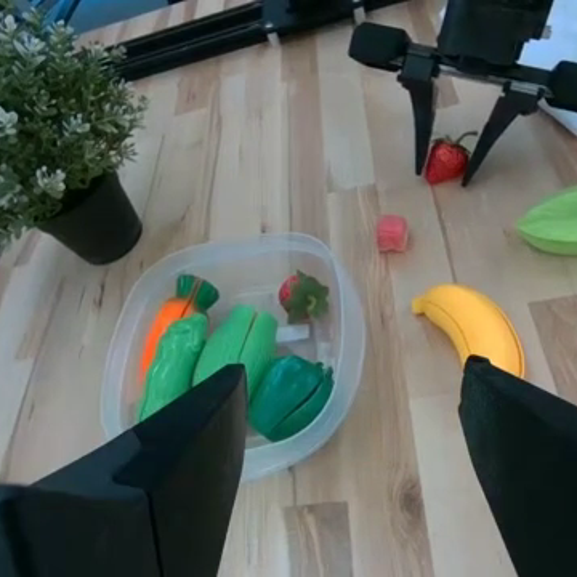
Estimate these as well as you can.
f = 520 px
> Measure the sideways offset of the small strawberry at x=302, y=290 from the jaws. I need it in millimeters. Return JSON. Positive means right.
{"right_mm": -11}
> what's the side-to-side gap from the fingers to the plant at x=10, y=104
I need it in millimeters. Return JSON. Positive means right.
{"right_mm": -206}
> How far ahead, along the approach direction, is the plant at x=10, y=104 from the gripper fingers? I need it in millimeters. Return JSON.
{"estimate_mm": 269}
> How far should the end effector advance along its axis to be level with the small strawberry at x=302, y=290? I need it in millimeters. Return JSON.
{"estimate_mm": 242}
